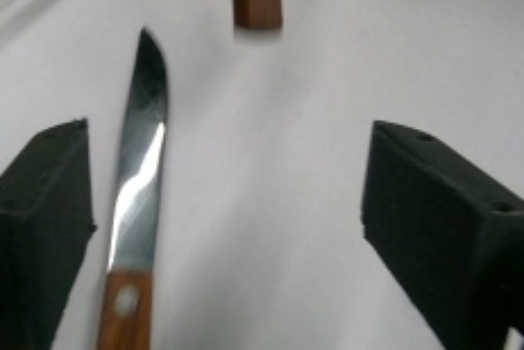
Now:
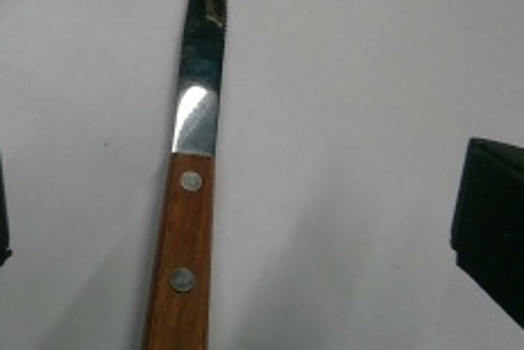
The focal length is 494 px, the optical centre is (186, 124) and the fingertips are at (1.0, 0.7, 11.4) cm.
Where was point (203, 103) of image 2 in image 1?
[139, 197]
